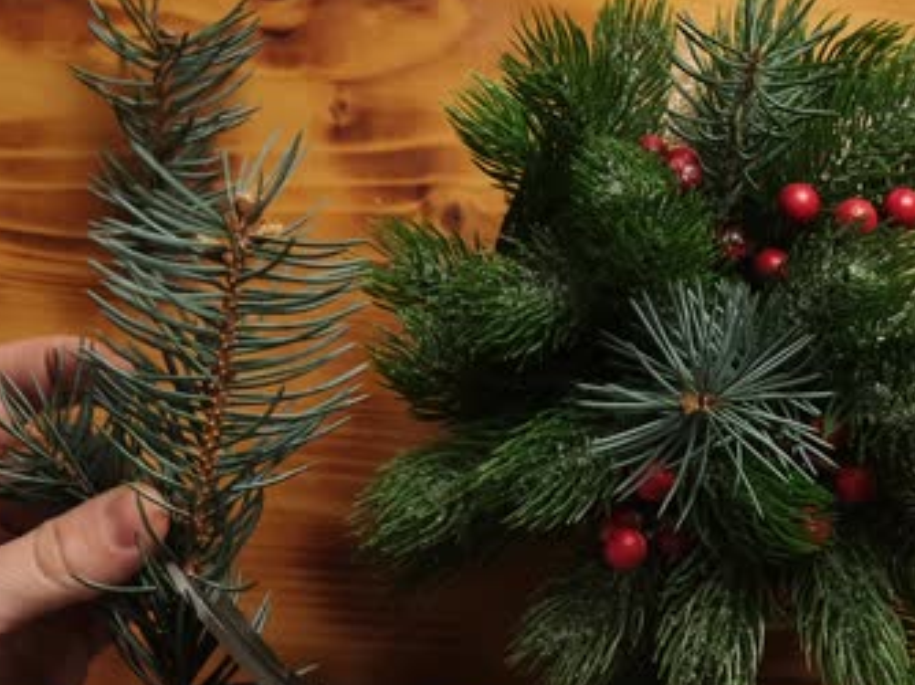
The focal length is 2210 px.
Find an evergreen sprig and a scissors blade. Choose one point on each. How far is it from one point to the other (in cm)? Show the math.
Evergreen sprig: at (710, 393), depth ≈ 53.7 cm
Scissors blade: at (247, 650), depth ≈ 55.7 cm
Difference across the image ≈ 13.3 cm
Depth difference = 55.7 - 53.7 = 2.0 cm
Distance = √(difference across the image² + depth difference²) = √(13.3² + 2.0²) = 13.4 cm
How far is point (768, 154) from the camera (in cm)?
56.9
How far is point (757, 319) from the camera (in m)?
0.561
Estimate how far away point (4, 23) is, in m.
0.685
